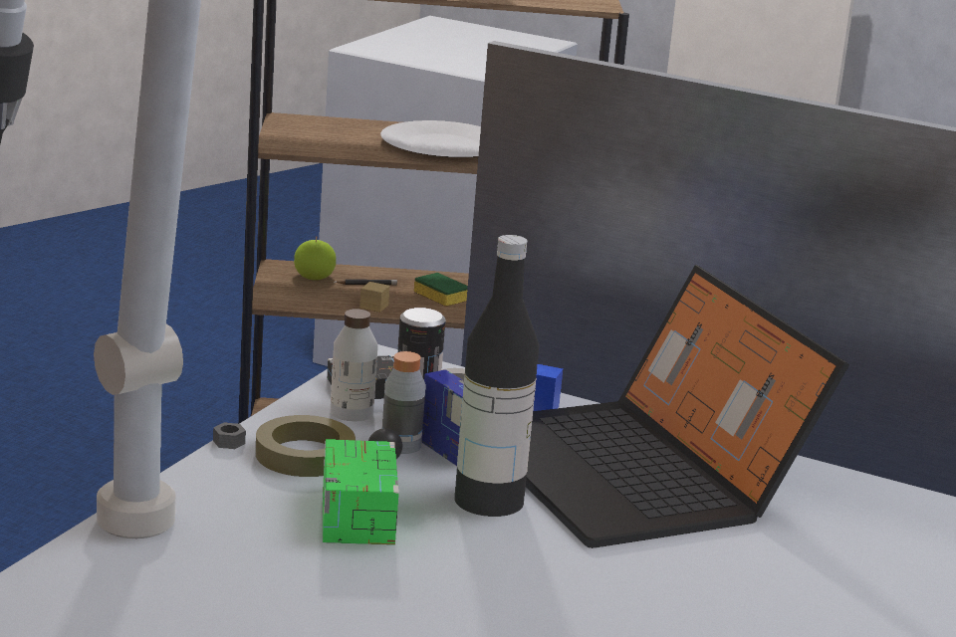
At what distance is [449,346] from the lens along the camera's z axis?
449.1cm

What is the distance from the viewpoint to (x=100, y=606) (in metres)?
1.78

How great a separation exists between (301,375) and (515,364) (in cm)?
269.4

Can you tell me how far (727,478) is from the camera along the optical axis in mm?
2104

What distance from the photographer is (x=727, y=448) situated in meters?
2.12

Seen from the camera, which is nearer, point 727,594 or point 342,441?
point 727,594

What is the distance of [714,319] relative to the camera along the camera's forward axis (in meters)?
2.22

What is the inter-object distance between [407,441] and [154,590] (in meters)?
0.42

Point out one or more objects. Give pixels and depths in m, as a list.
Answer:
- box (359,492): 1.917 m

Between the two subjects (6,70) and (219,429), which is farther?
(219,429)

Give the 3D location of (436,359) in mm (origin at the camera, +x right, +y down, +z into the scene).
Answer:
(-48, 48, 2189)

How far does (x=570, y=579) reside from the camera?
1.90m

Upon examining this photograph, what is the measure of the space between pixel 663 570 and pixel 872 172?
0.72 meters

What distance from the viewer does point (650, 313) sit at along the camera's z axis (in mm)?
2611

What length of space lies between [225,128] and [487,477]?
4084 millimetres

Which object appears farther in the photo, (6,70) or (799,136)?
(799,136)

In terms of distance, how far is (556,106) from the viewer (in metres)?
2.58

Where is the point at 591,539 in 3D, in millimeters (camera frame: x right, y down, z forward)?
(118, 231, 1966)
